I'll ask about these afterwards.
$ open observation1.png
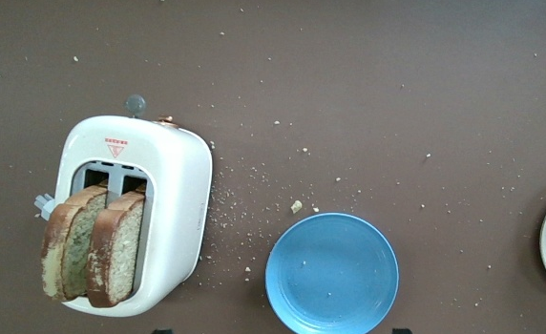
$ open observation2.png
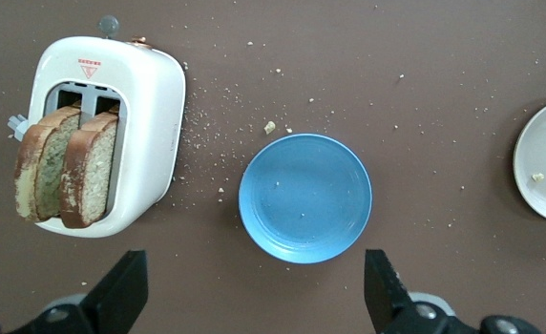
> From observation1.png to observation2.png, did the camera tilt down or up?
down
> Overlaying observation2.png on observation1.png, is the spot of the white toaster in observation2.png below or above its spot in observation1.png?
above
